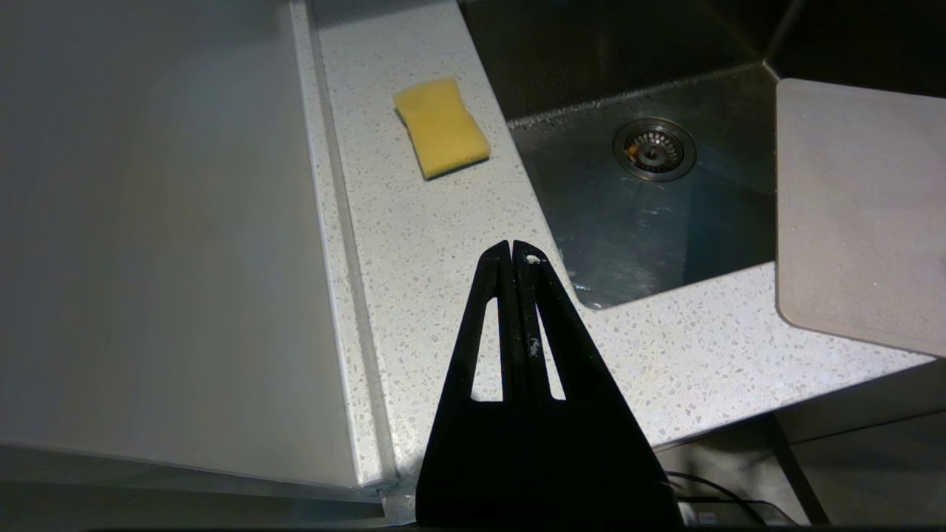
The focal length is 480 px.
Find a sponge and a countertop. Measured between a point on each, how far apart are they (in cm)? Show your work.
Sponge: pixel (440, 127), depth ≈ 41.9 cm
Countertop: pixel (443, 222), depth ≈ 39.8 cm
Gap in the image plane ≈ 8.5 cm
Depth gap = 41.9 − 39.8 = 2.1 cm
Straight-line distance = √(gap in the image plane² + depth gap²) = √(8.5² + 2.1²) = 8.8 cm
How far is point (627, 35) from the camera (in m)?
0.659
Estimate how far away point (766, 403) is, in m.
0.325
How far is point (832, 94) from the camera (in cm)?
43.8
